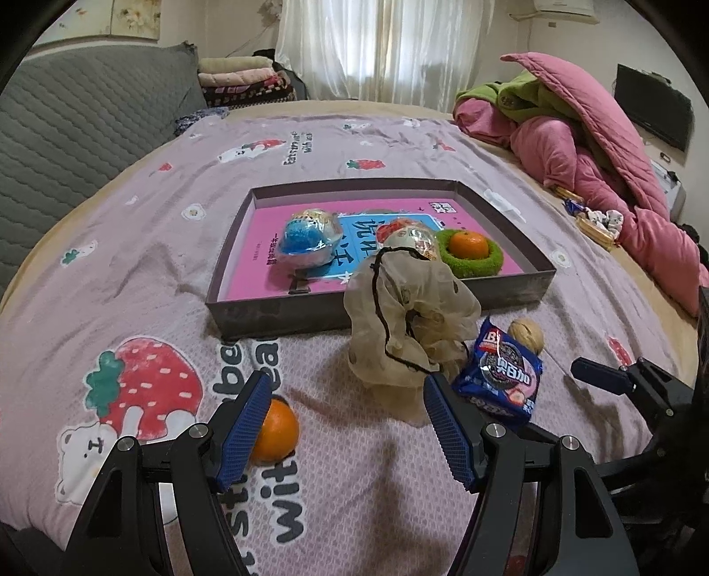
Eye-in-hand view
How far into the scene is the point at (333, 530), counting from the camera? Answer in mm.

108 millimetres

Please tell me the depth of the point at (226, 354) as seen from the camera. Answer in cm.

17.8 centimetres

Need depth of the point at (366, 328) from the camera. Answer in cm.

13.4 centimetres

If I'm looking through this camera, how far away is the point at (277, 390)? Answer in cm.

16.7 centimetres

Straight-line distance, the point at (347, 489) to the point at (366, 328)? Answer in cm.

9.1 centimetres

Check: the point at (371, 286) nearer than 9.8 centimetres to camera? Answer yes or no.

no

